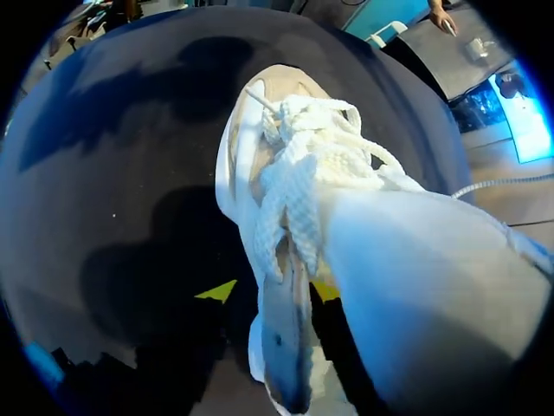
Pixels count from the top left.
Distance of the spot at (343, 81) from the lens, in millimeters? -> 197 millimeters from the camera.
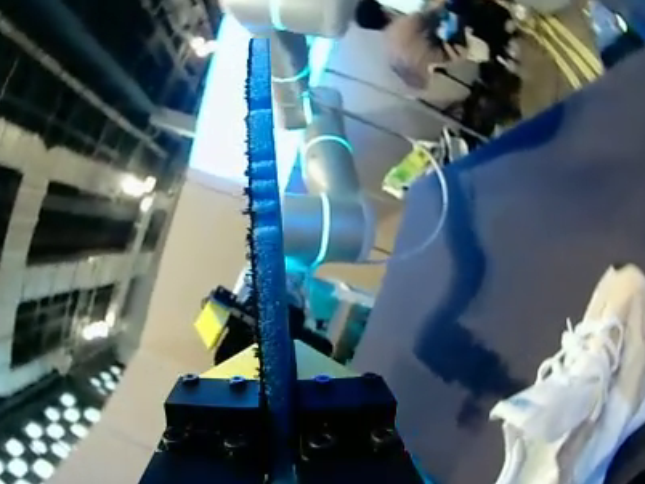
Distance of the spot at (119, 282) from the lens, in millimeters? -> 5762 millimeters from the camera.
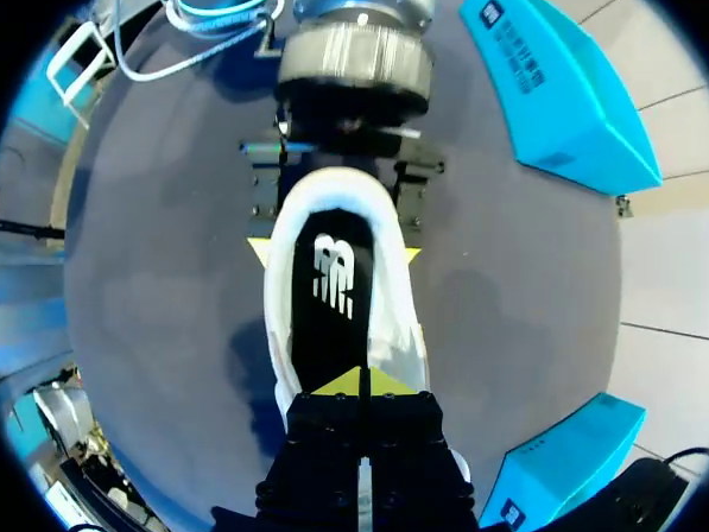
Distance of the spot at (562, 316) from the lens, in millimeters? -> 252 millimeters from the camera.
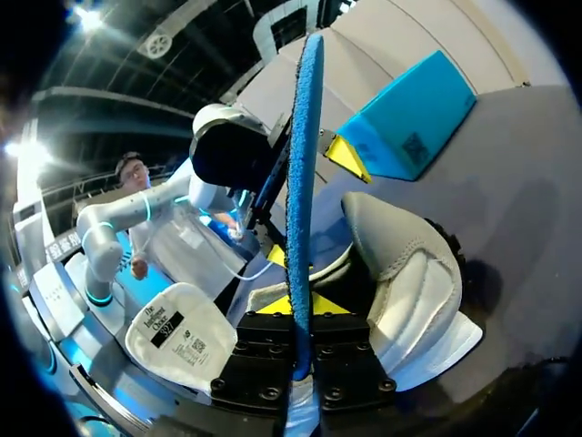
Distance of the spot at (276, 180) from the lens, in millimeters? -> 201 millimeters from the camera.
